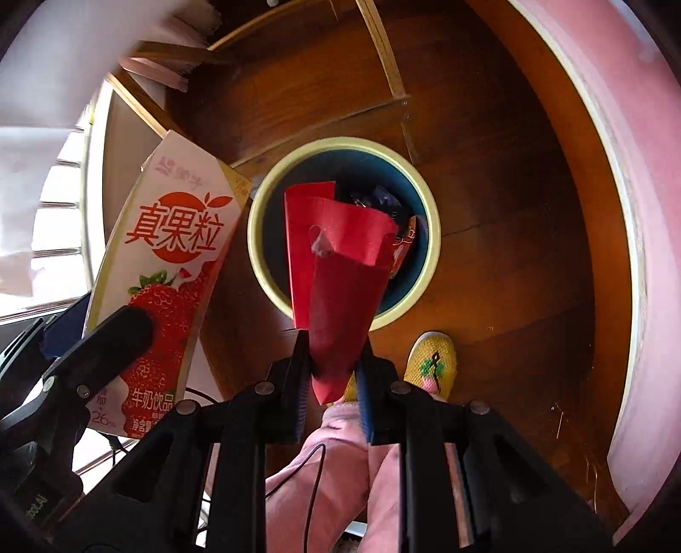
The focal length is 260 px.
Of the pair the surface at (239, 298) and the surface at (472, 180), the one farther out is the surface at (239, 298).
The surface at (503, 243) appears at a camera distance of 46 centimeters.
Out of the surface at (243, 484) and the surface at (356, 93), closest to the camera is the surface at (243, 484).
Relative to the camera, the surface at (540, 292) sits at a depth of 44 centimeters.
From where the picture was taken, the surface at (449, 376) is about 45 centimeters away.
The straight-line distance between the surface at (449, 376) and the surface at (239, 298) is 54 centimeters.
